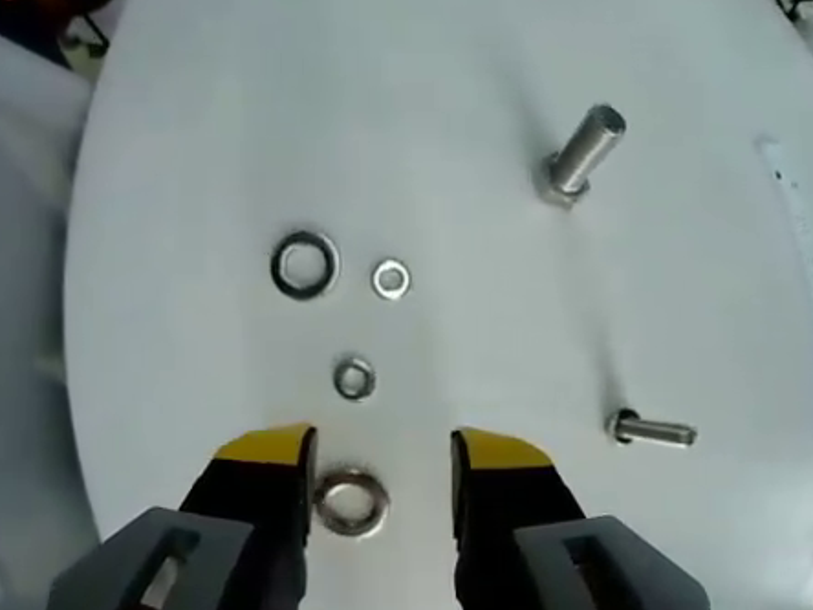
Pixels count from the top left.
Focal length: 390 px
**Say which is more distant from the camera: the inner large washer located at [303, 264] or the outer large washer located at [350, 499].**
the inner large washer

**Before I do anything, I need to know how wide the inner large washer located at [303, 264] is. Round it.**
3 centimetres

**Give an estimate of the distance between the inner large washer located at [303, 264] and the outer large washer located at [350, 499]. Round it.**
12 centimetres

